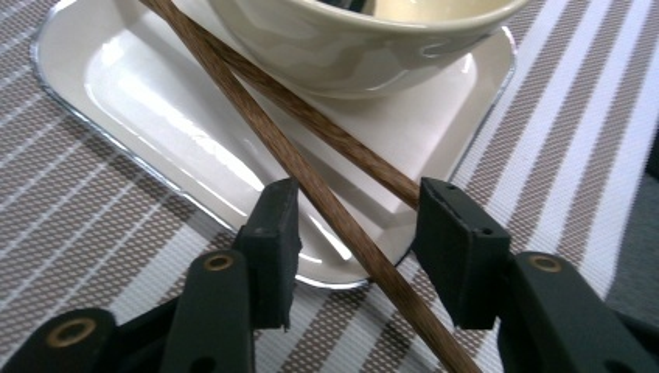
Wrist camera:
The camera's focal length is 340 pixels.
Prompt: How much farther from the viewer is pixel <549, 109> than the brown wooden chopsticks seen at <311, 174>? Measure in millimeters. Reply in plain English.
Response: That's about 68mm.

Prompt: Let me check the distance from the brown wooden chopsticks seen at <311, 174> to pixel <59, 76>. Measure in millimeters. Reply in plain English.
Response: 98mm

Prompt: I'm wondering how far pixel <356, 177> is from pixel <289, 27>. Measure in millimeters. Reply in plain English.
Response: Approximately 66mm.

Prompt: For this image, is the camera closer to pixel <373, 204> or not, when compared with pixel <289, 27>? Yes or no?
Response: no

Prompt: Pixel <128, 195> is how far from the camera? Measure in millimeters. Reply in plain English.
Response: Roughly 121mm.

Prompt: What's the camera-distance offset of pixel <59, 76> beyond pixel <207, 268>? Measure in millimeters. Reply in plain English.
Response: Close to 52mm.

